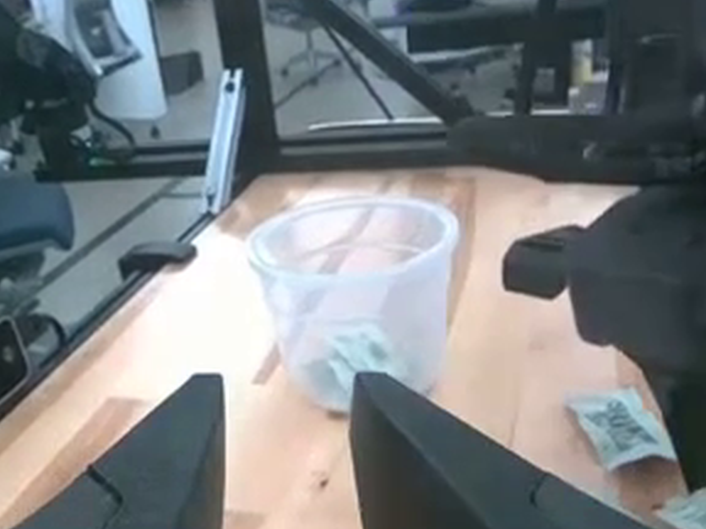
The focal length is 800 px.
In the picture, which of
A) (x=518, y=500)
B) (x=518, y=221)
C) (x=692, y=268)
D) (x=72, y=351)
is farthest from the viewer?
(x=518, y=221)

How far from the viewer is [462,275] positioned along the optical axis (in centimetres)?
55.0

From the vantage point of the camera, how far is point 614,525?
70 mm

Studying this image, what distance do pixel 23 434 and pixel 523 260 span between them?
10.73 inches

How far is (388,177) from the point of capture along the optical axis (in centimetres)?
76.1

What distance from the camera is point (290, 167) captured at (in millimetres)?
815

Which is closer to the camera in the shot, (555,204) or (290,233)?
(290,233)

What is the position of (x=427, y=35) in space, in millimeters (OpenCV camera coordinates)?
(111, -358, 1285)

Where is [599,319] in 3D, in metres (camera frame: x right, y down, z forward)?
(0.079, 0.018, 0.279)

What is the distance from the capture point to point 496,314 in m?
0.494

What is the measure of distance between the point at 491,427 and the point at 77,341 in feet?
0.896

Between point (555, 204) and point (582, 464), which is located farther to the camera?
point (555, 204)

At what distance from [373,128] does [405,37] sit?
1.623 feet

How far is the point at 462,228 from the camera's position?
0.625 m

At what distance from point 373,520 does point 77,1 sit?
483.1 centimetres

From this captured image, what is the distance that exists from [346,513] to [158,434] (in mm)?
274

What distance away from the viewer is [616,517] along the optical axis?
2.83 inches

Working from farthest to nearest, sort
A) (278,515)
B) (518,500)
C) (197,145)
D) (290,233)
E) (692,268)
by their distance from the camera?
(197,145) > (290,233) > (278,515) > (692,268) > (518,500)

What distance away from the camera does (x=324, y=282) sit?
36.3 centimetres

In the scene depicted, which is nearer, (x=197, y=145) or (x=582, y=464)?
(x=582, y=464)

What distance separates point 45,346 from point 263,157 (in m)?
0.383

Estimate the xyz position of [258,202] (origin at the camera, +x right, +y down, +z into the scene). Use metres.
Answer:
(-0.090, -0.058, 0.742)

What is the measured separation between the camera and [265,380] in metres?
0.446
